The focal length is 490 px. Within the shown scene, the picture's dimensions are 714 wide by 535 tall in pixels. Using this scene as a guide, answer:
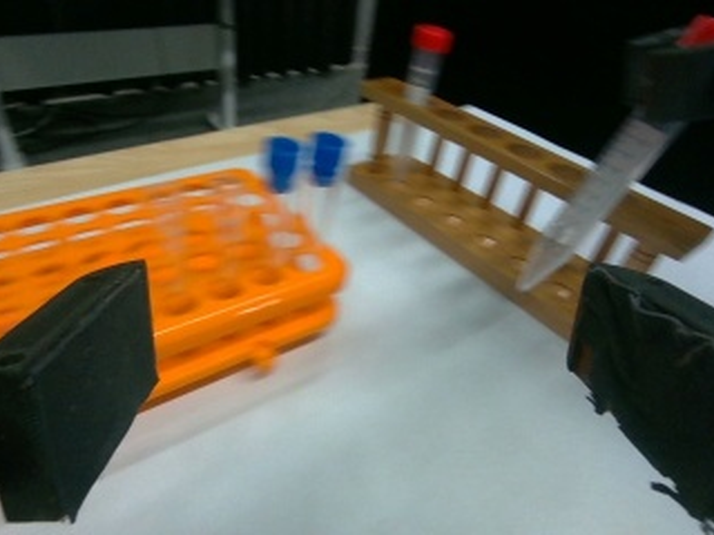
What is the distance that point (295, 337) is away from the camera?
24.9cm

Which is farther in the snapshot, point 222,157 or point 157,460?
point 222,157

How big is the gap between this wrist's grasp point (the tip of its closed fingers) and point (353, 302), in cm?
18.9

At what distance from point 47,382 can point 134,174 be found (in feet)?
1.327

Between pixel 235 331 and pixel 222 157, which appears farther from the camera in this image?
pixel 222 157

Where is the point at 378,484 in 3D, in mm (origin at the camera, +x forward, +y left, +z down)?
(212, -9, 95)

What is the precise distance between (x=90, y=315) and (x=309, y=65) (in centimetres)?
262.9

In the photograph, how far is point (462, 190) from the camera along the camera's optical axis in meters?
0.401

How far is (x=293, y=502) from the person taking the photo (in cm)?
20.0

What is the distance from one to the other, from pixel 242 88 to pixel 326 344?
224.5 centimetres

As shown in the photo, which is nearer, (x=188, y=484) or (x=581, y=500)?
(x=188, y=484)

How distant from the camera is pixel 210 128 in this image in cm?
187.2

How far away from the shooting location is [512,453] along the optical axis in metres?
0.236

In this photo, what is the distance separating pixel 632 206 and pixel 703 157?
0.721 metres

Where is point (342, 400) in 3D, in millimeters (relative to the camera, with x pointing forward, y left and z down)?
(244, 8, 67)

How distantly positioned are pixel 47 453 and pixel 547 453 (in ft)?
0.760

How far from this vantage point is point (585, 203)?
0.669ft

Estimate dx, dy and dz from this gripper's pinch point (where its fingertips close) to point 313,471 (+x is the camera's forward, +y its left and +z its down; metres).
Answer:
(0.098, 0.019, 0.082)

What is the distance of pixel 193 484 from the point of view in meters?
0.198

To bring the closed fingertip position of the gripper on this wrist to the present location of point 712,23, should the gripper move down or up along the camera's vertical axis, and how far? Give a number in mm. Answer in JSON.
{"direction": "up", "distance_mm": 88}

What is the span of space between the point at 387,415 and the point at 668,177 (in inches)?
33.83

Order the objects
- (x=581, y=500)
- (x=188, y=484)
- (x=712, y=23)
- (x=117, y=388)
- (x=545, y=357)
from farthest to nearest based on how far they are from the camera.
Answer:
(x=545, y=357), (x=581, y=500), (x=188, y=484), (x=712, y=23), (x=117, y=388)

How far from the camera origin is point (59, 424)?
61mm

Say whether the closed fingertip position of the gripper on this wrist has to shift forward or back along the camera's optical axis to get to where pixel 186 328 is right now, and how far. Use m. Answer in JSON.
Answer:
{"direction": "forward", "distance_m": 0.089}

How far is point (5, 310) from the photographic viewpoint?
0.192 metres

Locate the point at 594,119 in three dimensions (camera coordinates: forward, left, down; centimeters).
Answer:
(97.1, -45.5, -28.6)

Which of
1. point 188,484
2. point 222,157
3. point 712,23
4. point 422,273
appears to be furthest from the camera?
point 222,157
